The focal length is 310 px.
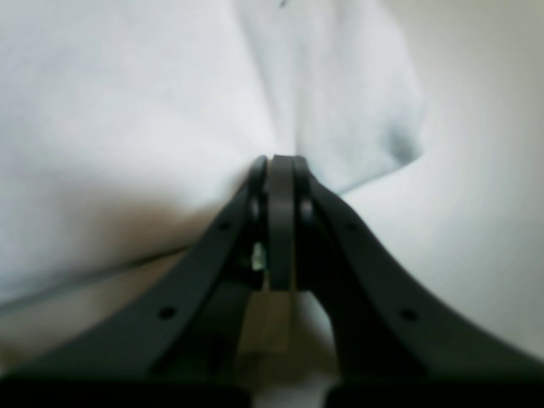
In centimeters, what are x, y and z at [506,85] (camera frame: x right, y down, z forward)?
(9.0, -4.6, 11.4)

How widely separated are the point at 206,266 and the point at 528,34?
0.144 m

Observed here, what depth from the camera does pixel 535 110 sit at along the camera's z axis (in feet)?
0.373

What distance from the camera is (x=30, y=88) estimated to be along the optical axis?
12.1cm

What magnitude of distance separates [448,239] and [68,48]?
16.4cm

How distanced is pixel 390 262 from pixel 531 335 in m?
0.100

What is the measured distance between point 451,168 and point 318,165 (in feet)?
0.171

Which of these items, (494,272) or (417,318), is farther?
(494,272)

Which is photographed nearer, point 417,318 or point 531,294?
point 417,318

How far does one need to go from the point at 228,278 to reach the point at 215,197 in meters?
0.050

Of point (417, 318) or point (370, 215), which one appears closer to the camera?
point (417, 318)

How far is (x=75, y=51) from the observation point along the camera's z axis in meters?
0.121

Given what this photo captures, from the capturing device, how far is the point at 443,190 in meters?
0.118

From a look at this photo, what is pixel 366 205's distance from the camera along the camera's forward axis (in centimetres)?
12.0

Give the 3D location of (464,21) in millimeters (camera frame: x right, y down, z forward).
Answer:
(74, -70, 115)

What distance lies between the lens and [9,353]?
0.128 metres

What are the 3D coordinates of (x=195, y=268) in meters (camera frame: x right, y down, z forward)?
(-0.017, 0.014, 0.070)

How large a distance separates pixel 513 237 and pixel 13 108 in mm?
197

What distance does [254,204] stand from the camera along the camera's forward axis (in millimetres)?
95

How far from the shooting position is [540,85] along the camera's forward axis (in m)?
0.113

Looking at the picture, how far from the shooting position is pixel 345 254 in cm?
7.2
